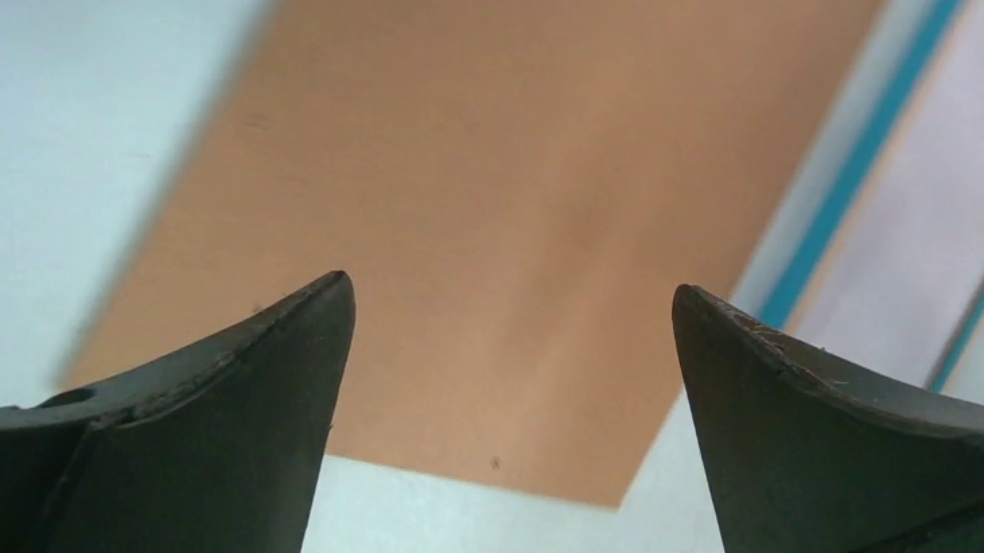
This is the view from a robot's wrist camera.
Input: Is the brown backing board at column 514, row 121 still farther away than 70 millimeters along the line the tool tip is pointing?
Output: Yes
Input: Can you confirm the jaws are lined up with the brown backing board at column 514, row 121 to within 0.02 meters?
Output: No
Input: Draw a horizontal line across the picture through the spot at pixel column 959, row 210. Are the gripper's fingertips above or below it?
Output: Below
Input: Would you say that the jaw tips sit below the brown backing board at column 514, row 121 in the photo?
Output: Yes
